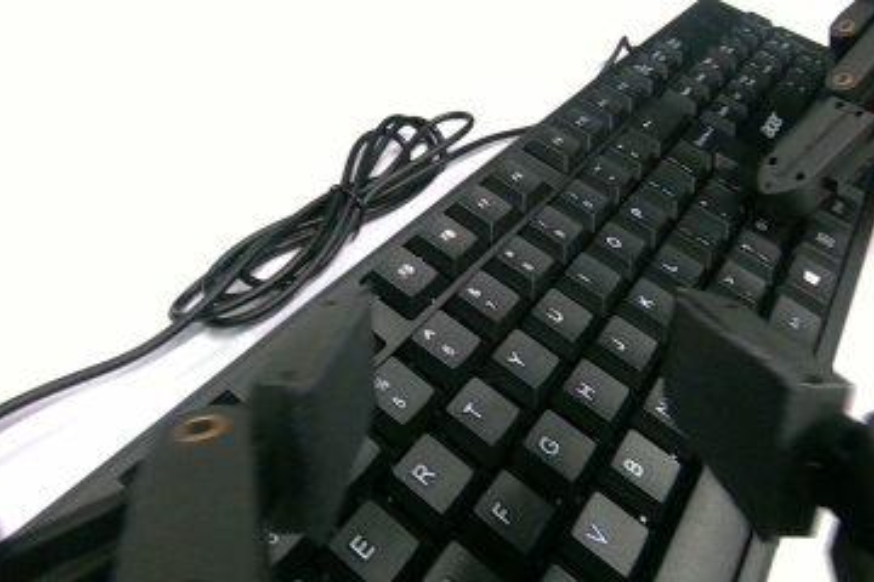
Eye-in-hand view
Question: Find any letter keys. Give the pixel, then the depth in inches. Format: JSON
Answer: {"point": [532, 364], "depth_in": 5.4}

